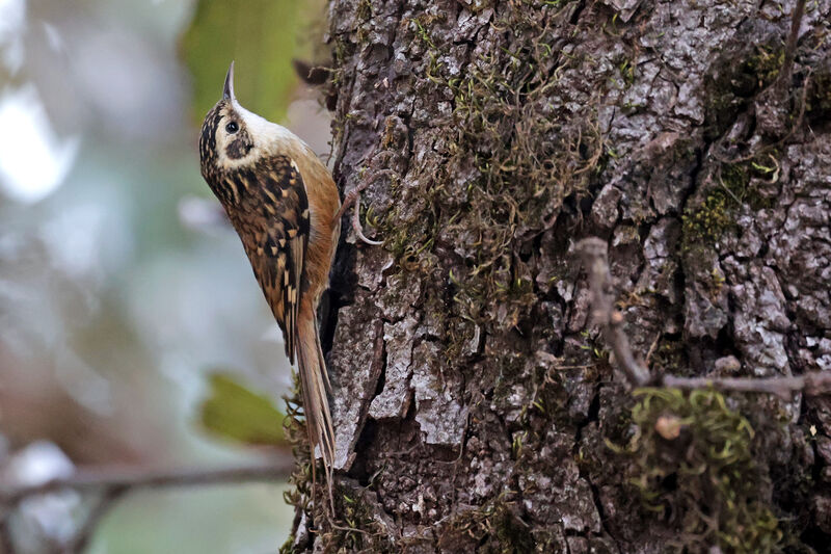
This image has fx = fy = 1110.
Query: Can u tell how long the bird is
Result: 130 mm.
Query: What's the depth of the bird in this frame?
Result: 322 mm.
